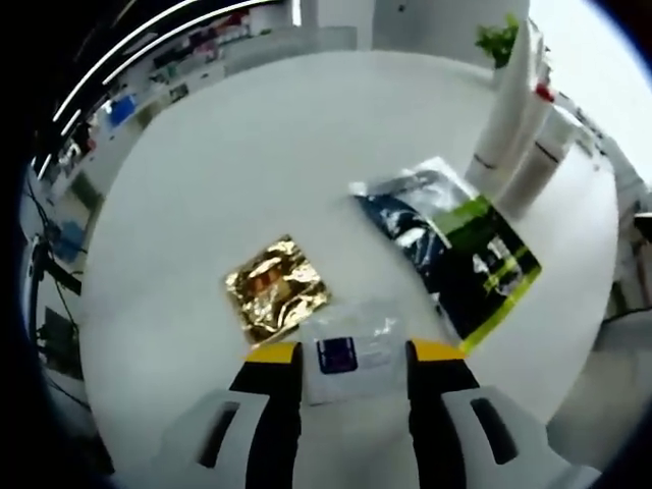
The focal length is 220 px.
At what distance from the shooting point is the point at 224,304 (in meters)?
0.136

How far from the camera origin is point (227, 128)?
0.270 m

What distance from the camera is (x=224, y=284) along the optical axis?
144mm

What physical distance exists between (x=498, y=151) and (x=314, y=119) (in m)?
0.235

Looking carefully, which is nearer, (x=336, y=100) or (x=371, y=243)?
(x=371, y=243)

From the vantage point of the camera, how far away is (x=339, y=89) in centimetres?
33.1

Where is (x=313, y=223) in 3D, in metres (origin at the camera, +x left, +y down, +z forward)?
(0.027, -0.021, 0.169)

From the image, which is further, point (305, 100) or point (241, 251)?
point (305, 100)

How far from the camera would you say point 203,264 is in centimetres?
15.2

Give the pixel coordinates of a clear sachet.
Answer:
(352,354)

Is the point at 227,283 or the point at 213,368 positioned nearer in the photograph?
the point at 213,368

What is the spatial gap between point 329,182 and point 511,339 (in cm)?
20.4

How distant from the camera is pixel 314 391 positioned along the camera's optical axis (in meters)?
0.109

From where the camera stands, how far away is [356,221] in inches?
6.66

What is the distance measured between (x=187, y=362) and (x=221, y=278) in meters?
0.073

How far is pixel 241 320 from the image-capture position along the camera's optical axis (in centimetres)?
13.1

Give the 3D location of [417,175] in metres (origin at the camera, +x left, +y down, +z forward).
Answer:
(-0.069, -0.073, 0.195)

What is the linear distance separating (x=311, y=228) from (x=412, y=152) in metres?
0.146
